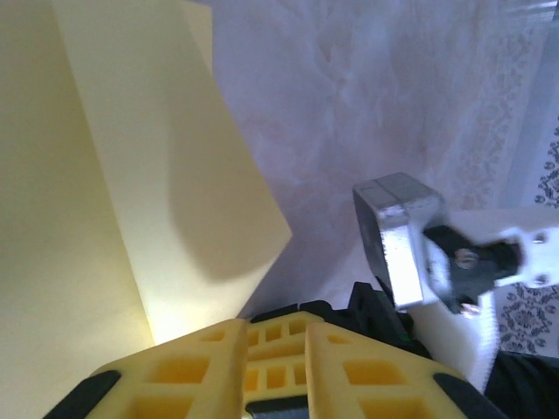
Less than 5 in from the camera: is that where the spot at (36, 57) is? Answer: yes
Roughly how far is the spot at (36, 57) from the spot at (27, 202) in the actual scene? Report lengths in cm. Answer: roughly 3.9 cm
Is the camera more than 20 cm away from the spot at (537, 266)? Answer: no
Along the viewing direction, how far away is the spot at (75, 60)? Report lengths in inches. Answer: roughly 3.7 in
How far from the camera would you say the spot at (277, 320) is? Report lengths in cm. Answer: roughly 15.8 cm
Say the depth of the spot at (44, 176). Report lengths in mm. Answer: roughly 95 mm
